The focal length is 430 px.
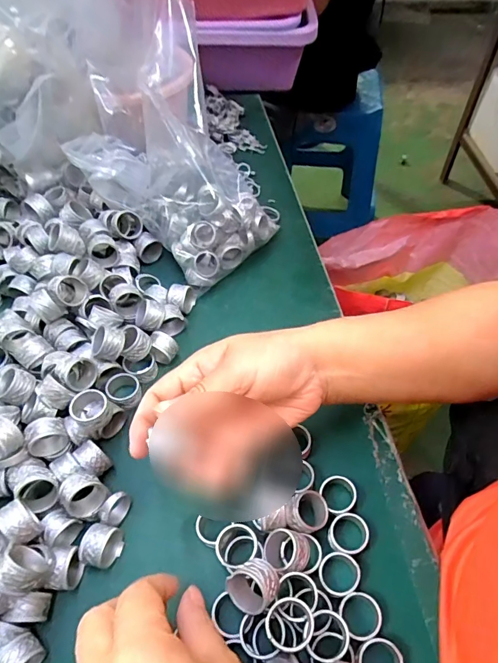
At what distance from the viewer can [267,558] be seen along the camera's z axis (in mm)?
275

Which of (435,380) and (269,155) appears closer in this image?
(435,380)

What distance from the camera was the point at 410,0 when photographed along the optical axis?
1.696 m

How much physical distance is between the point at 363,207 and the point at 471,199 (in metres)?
0.452

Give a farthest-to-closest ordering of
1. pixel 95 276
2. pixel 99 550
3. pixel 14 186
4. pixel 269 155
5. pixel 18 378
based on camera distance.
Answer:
pixel 269 155
pixel 14 186
pixel 95 276
pixel 18 378
pixel 99 550

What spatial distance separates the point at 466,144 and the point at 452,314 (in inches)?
50.58

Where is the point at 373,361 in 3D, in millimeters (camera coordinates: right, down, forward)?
(85, 21, 285)

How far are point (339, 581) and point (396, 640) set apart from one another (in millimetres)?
50

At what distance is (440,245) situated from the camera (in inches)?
27.66

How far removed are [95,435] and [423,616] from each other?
0.895ft

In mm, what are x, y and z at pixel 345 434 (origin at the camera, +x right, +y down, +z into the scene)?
(81, 87, 345)

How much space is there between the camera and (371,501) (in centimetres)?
31.1

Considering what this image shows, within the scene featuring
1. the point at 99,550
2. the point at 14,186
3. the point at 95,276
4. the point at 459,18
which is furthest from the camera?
the point at 459,18

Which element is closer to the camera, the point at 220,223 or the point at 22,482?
the point at 22,482

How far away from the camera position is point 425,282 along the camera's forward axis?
77.8 centimetres

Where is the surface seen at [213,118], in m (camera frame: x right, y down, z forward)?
(-0.047, -0.296, 0.646)

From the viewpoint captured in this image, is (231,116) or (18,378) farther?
(231,116)

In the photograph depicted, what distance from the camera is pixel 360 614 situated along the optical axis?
10.49 inches

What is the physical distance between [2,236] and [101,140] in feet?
0.479

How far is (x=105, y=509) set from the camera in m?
0.301

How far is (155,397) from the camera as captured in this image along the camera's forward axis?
26.8cm

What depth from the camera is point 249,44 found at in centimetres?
60.9

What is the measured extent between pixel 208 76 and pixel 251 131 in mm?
113
